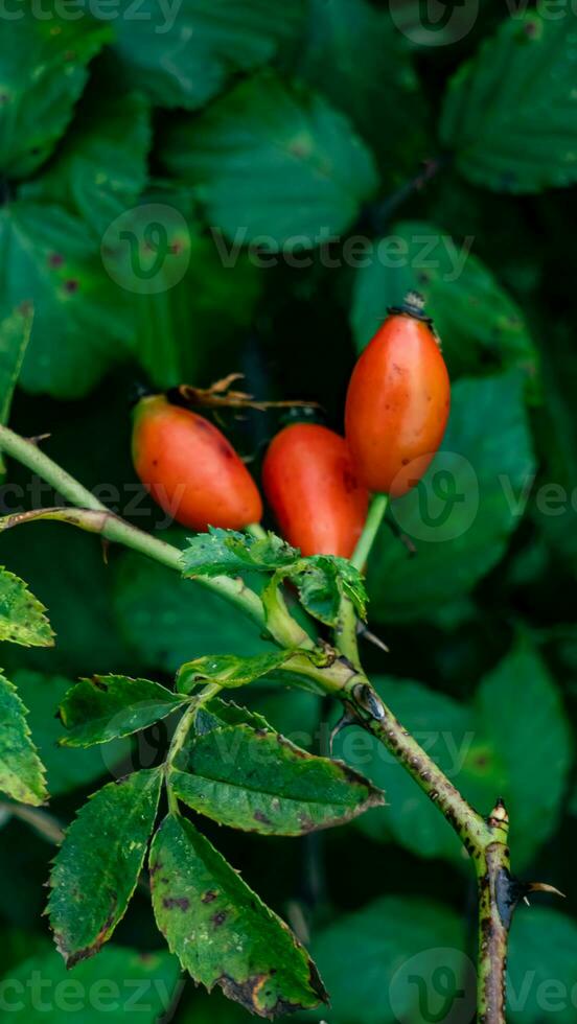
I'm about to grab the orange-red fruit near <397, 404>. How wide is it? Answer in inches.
0.4

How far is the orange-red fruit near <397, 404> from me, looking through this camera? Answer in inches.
6.7

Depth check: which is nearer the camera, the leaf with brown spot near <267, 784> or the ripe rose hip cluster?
leaf with brown spot

